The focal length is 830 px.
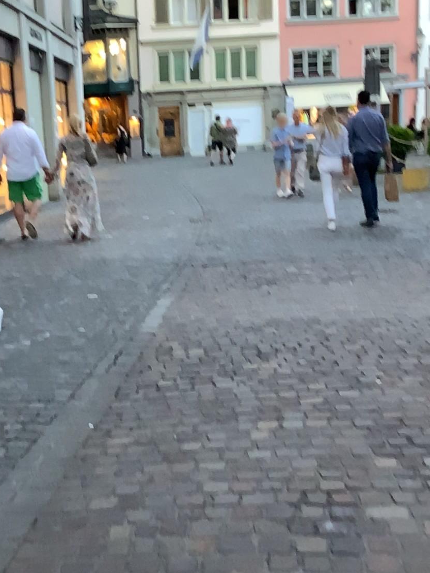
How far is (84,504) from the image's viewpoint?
307 cm

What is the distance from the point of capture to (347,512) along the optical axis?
2851 mm

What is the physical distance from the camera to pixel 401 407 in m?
3.89

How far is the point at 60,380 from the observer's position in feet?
15.1

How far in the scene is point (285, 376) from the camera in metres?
4.42

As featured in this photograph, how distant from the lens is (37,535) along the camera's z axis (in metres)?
2.85

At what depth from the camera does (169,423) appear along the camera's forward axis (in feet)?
12.6

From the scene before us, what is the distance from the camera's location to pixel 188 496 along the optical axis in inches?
120
